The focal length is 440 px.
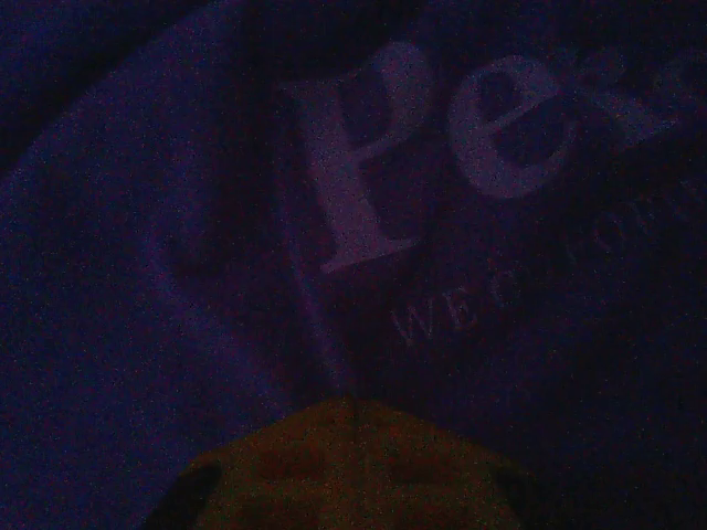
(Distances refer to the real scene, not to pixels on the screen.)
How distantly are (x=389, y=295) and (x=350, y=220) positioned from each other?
0.074 ft

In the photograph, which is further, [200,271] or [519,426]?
[200,271]

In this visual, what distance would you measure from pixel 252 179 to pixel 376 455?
84 mm

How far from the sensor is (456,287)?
4.25 inches

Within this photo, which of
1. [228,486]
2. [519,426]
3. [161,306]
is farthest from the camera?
[161,306]

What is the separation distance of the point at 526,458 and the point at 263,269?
0.258ft

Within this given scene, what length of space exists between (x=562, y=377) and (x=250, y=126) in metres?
0.106

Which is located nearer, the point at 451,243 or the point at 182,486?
the point at 182,486

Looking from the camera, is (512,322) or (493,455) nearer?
(493,455)

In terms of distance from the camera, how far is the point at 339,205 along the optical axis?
0.117 meters

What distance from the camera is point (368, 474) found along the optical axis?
6.2 centimetres

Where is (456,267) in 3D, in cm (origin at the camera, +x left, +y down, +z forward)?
(-2.6, 0.1, 10.9)

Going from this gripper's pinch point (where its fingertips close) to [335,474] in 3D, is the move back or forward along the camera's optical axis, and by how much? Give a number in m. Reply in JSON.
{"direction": "back", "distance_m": 0.031}

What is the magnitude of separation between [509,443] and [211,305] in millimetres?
82

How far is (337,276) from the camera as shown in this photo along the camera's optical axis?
0.111 metres

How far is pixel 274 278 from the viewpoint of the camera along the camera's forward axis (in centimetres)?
11.6

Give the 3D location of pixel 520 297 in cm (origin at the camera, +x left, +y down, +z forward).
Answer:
(-4.2, 0.8, 10.6)

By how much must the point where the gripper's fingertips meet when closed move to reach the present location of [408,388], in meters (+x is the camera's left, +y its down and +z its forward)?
(-0.012, -0.004, 0.011)

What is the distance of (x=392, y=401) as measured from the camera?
0.105 meters

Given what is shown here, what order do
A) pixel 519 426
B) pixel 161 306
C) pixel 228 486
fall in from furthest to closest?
pixel 161 306 > pixel 519 426 > pixel 228 486

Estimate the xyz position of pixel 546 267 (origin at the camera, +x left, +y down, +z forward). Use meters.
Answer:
(-0.048, 0.001, 0.107)

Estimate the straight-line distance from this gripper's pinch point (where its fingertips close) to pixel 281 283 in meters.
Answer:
0.041

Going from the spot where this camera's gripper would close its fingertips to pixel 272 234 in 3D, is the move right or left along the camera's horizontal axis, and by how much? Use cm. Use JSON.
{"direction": "left", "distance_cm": 2.3}

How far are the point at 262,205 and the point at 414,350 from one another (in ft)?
0.187

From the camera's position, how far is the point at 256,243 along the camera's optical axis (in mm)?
120

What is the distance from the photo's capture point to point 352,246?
0.113 metres

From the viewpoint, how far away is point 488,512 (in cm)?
5.5
